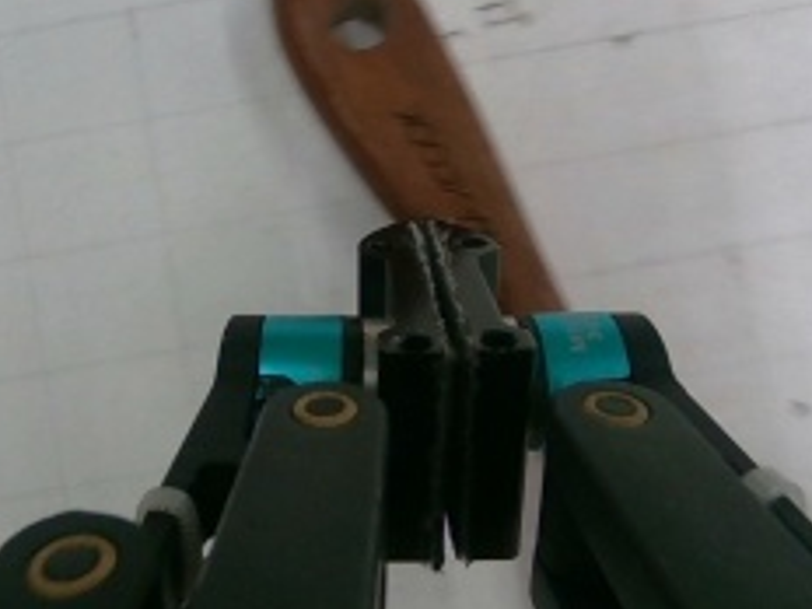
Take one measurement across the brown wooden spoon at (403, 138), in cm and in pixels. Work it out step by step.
True size ≈ 2.0 cm
Opposite edges: (356, 162), (472, 104)
Apparent size = √((472 − 356)² + (162 − 104)²) = 130 px
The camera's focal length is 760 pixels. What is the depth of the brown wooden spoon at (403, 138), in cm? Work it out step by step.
Distance from the camera = focal length × true size ÷ apparent size = 760 × 2.0 ÷ 130 = 11.7 cm
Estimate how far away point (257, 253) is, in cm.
12.9
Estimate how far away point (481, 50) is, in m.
0.130
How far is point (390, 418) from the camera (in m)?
0.069
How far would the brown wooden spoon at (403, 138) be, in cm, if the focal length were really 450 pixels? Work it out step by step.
Distance from the camera = focal length × true size ÷ apparent size = 450 × 2.0 ÷ 130 = 6.9 cm
